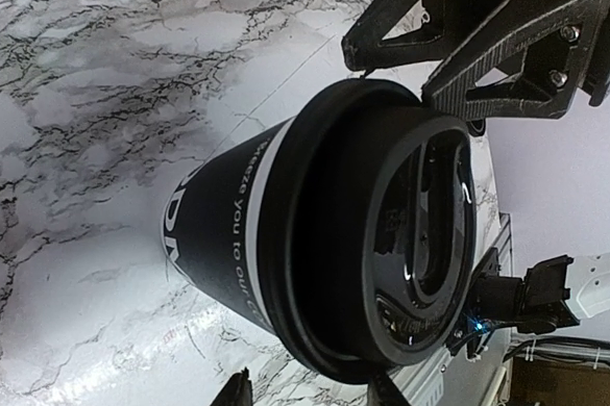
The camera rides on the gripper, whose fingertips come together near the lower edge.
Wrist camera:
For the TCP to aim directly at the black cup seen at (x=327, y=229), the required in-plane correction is 0.3 centimeters to the right and 5.3 centimeters up.
